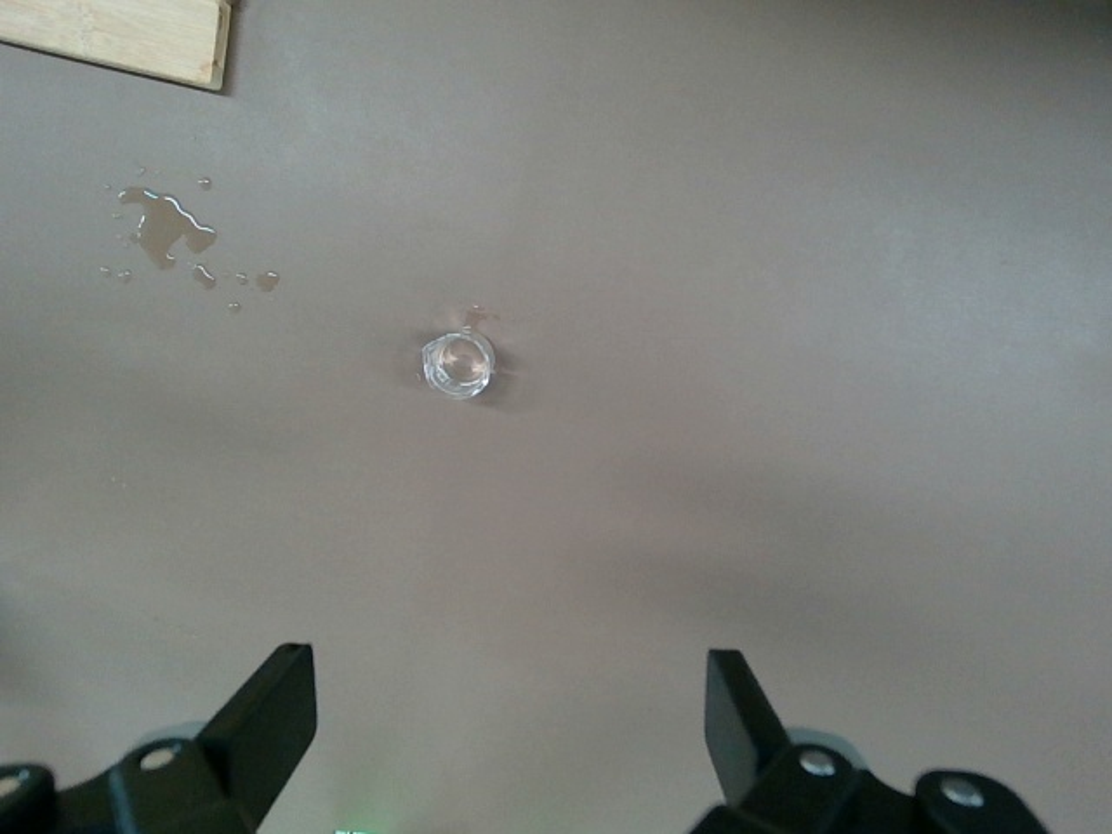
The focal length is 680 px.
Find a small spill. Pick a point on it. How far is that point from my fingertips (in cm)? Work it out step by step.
Where the fingertips would meet: at (516, 664), depth ≈ 16.4 cm
Small spill: at (164, 221), depth ≈ 52.9 cm
Ahead = object depth - fingertip depth = 52.9 - 16.4 = 36.5 cm
Right of the fingertips ≈ -30.4 cm
Down from the fingertips ≈ -21.7 cm
Total distance = sqrt(ahead^2 + right^2 + down^2) = sqrt(36.5^2 + (-30.4)^2 + (-21.7)^2) = 52.2 cm
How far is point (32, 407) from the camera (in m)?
0.56
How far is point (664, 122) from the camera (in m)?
0.51
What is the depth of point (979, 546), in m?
0.59
